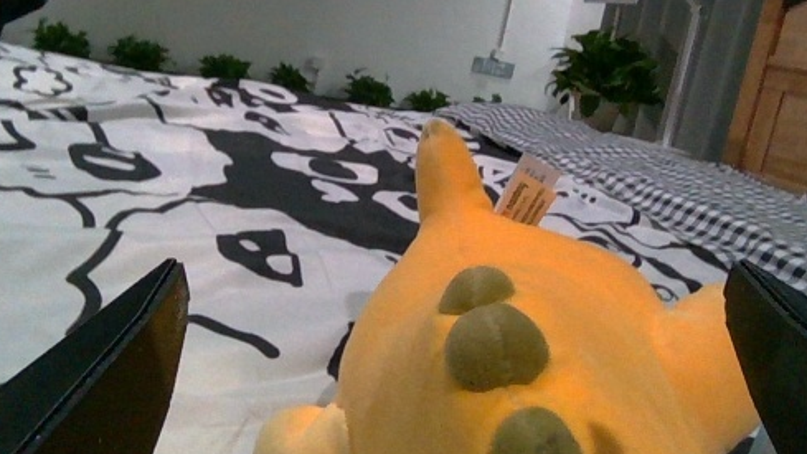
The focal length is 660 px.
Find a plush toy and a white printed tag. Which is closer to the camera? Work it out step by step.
Plush toy: pixel (523, 385), depth ≈ 13.3 cm
White printed tag: pixel (527, 197), depth ≈ 30.6 cm
Depths: 13.3 < 30.6
Answer: plush toy
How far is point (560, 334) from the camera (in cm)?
15.3
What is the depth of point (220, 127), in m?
0.84
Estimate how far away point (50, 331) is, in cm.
32.5
